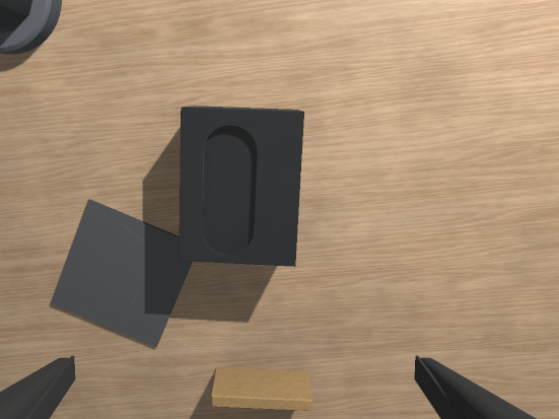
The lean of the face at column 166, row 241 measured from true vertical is 90°.
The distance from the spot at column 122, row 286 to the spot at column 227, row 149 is 6.6 inches.
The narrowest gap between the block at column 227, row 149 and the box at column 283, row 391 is 4.7 inches.
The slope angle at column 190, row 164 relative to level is 0°.
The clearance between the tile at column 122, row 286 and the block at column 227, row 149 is 0.2 inches.
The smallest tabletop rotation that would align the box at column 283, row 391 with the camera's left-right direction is 2°.
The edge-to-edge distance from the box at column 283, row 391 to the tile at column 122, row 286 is 2.2 inches.
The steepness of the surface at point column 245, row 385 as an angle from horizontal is 90°.
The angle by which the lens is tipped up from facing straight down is 14°.
